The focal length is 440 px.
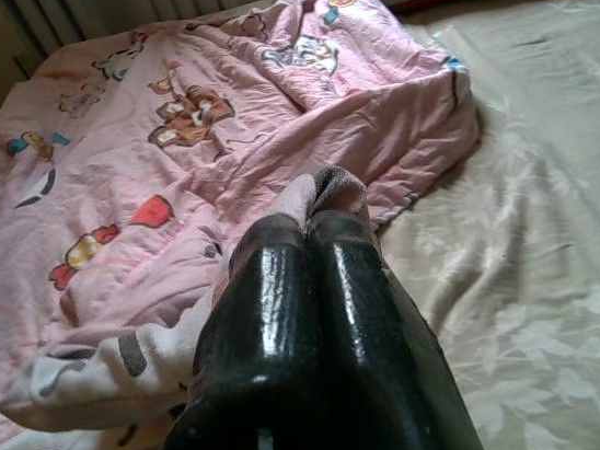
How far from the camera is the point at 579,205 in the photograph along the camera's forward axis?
492mm

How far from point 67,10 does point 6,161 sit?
28.18 inches

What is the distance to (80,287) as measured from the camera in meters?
0.456

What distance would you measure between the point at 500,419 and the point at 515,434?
0.51 inches

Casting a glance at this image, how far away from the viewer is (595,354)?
375 millimetres

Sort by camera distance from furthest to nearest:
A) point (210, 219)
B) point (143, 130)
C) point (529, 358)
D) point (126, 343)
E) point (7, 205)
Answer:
point (143, 130) > point (7, 205) > point (210, 219) > point (529, 358) > point (126, 343)

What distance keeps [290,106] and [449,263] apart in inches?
15.83

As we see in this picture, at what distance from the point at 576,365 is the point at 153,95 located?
2.773 ft

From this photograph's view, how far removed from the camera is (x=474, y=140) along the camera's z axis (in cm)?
59.4

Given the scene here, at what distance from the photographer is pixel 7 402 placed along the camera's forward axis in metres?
0.241

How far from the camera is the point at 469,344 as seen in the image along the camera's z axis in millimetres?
404

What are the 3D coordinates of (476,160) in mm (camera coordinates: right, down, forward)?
(232, -85, 577)

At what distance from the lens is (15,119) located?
84.5 centimetres

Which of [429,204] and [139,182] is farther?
[139,182]

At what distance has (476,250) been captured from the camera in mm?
475

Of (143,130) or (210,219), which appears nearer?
(210,219)

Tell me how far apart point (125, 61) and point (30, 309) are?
2.338 feet

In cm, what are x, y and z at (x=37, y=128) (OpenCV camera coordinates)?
(-51.9, -19.0, 83.8)

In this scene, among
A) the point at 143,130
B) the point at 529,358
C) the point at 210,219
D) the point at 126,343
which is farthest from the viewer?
the point at 143,130

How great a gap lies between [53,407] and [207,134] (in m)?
0.573

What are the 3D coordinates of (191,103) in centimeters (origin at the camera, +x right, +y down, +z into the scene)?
(-21.4, -23.7, 83.9)

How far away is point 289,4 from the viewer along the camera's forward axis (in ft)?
3.284

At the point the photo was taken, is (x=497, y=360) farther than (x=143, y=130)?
No
